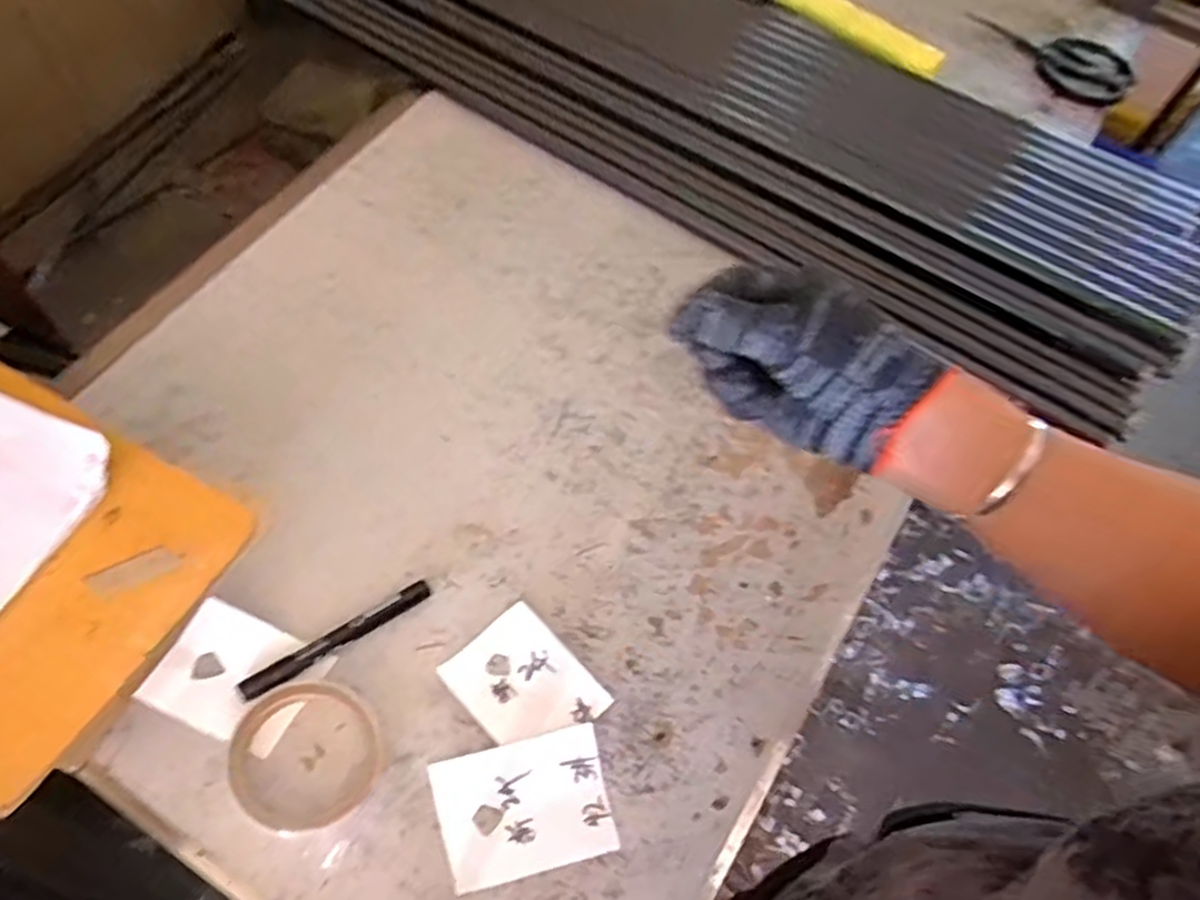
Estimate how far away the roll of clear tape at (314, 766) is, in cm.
48.5
